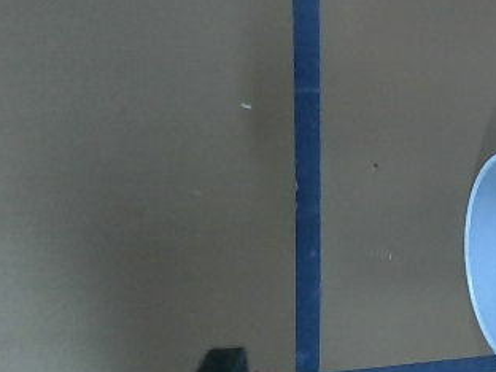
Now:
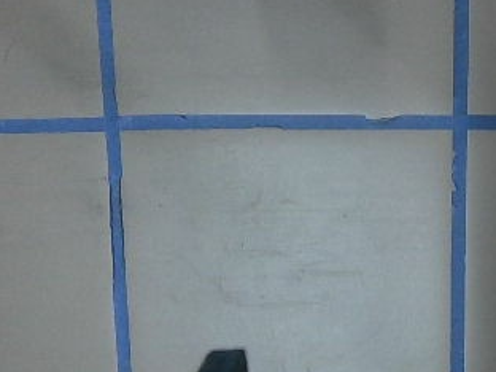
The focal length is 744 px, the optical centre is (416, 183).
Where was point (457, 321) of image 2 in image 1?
out of view
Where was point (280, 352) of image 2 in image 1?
out of view
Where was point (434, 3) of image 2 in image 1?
[259, 208]
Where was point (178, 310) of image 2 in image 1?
out of view
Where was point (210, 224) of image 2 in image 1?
out of view
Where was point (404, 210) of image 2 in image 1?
out of view
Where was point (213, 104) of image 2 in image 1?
out of view
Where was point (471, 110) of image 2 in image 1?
[324, 367]
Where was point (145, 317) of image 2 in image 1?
out of view
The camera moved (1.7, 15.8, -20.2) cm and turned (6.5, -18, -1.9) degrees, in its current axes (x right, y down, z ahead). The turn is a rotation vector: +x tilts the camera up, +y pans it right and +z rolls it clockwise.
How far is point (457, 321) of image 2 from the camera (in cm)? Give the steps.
Same point in image 1: out of view, so can't triangulate
Depth by eye ≈ 51.5 cm
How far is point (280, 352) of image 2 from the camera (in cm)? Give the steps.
Same point in image 1: out of view, so can't triangulate
Depth by eye ≈ 52.5 cm
